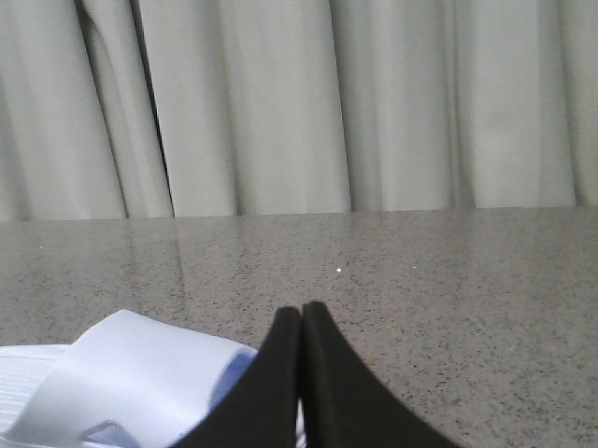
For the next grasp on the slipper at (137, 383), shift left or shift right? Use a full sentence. The slipper at (137, 383) is positioned to the gripper's left.
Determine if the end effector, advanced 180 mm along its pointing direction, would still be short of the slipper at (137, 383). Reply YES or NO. NO
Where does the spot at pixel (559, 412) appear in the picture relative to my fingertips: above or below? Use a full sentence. In the picture, the spot at pixel (559, 412) is below the fingertips.
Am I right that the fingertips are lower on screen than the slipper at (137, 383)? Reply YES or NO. NO.
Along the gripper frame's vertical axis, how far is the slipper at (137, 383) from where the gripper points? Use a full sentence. The gripper's vertical error to the slipper at (137, 383), expressed in its own frame, is 80 mm down.
